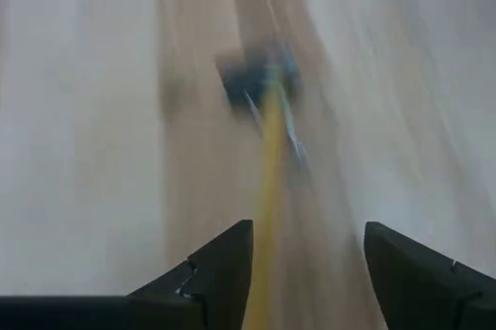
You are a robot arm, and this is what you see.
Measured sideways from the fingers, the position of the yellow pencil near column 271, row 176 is 1.4 centimeters to the left.
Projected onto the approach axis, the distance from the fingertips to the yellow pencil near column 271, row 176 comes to 3.4 centimeters.
